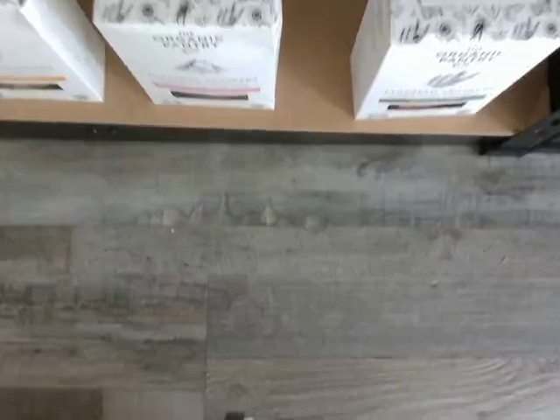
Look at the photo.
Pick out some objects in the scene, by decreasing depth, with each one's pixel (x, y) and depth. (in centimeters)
brown shelf: [314, 90], 53.3 cm
white cardboard box: [49, 49], 41.0 cm
white cardboard box: [198, 52], 38.8 cm
white cardboard box: [409, 58], 37.3 cm

